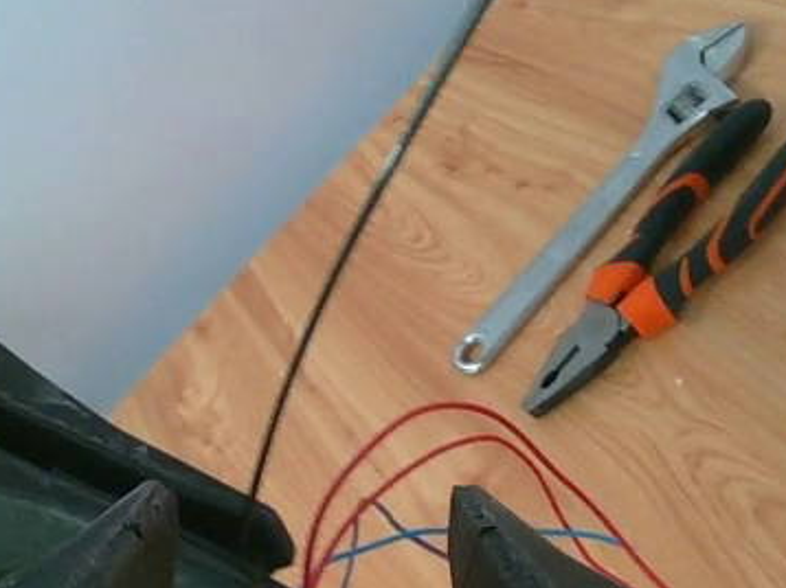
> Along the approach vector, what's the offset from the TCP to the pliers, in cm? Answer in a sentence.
The forward distance from the fingertips along the gripper's axis to the pliers is 22.6 centimeters.
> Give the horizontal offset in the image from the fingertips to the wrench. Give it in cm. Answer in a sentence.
Seen from the wrist camera, the wrench is offset from the fingertips by 21.7 centimeters right.
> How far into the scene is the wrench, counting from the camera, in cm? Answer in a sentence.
The range from the camera to the wrench is 47.1 centimeters.
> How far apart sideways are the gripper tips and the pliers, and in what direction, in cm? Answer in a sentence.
In the left-right direction, the pliers are displaced from the claw by 16.4 centimeters right.
